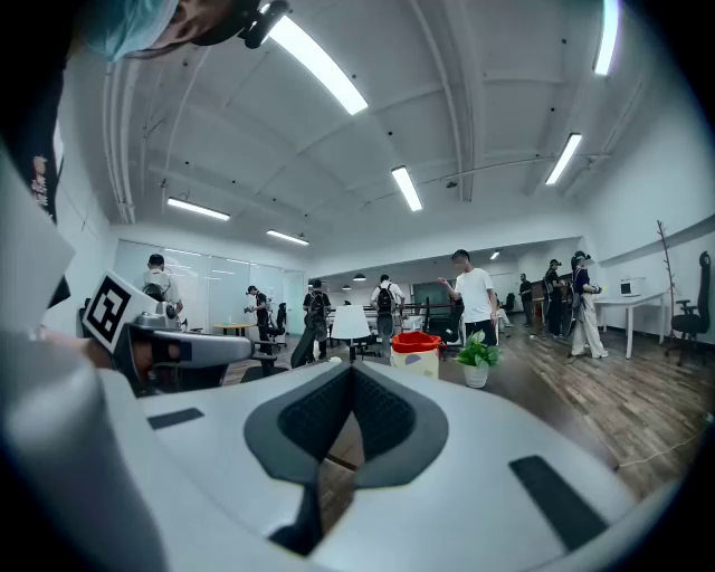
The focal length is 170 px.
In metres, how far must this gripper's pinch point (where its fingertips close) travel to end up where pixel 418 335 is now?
0.64

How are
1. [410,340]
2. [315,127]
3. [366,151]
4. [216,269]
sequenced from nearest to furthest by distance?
1. [410,340]
2. [315,127]
3. [366,151]
4. [216,269]

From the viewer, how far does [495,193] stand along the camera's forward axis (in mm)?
2997

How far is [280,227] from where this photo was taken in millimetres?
4954

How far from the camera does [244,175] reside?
9.329ft

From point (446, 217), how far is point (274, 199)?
4.35 m

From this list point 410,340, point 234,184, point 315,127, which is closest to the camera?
point 410,340

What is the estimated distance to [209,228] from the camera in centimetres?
348.0

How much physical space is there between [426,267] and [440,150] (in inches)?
141.11

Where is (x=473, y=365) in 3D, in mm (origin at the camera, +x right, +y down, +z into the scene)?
(450, 326, 528)

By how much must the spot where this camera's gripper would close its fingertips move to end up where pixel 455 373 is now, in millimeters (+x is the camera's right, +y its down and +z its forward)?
(484, 392, 571)

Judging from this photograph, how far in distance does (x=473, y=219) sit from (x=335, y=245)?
4.01 meters

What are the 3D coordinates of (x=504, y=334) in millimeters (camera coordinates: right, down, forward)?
(3857, 1391, 3413)

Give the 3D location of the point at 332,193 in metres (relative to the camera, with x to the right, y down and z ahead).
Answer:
(-0.564, -2.119, 3.798)

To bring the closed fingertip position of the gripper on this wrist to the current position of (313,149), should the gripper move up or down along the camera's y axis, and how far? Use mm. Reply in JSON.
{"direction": "up", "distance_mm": 2419}

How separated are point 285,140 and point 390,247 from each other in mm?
3467

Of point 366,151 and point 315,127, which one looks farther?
point 366,151

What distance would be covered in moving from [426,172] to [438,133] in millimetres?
925

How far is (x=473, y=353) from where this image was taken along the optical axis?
537 mm

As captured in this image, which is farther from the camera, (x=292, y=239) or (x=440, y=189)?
(x=292, y=239)

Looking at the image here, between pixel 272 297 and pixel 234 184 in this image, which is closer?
pixel 234 184

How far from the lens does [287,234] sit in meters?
4.07

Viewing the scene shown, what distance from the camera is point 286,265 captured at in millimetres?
5376

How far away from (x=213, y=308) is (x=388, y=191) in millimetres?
5002

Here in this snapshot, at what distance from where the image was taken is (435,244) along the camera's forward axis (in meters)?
3.92

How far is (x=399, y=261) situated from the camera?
441.3 cm

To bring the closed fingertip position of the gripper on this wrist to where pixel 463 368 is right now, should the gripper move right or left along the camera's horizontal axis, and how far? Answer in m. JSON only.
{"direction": "right", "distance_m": 0.563}
